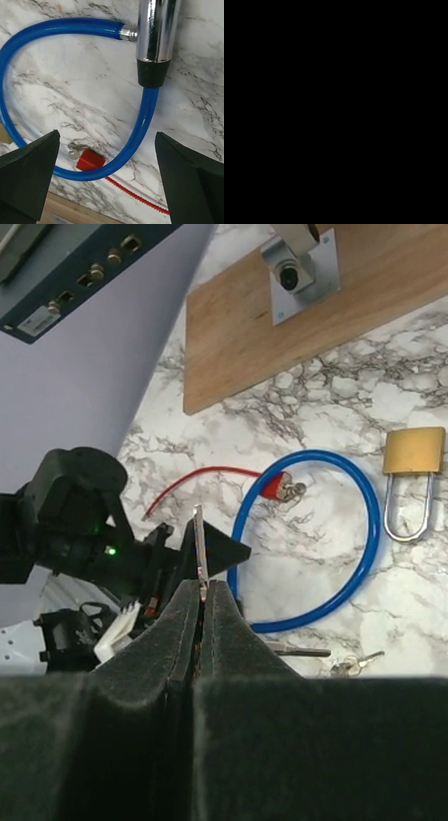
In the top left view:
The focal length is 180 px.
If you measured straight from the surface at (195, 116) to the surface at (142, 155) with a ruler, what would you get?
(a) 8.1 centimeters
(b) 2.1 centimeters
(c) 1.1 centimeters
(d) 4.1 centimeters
(a) 8.1 centimeters
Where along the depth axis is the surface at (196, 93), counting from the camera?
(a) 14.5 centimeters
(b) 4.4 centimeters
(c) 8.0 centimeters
(a) 14.5 centimeters
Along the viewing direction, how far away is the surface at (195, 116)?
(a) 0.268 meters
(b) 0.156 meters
(b) 0.156 meters
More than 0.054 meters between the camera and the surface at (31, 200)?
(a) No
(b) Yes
(b) Yes
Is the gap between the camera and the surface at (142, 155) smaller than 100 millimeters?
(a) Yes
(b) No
(b) No
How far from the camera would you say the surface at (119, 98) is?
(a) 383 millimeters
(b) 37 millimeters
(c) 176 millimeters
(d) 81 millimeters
(c) 176 millimeters
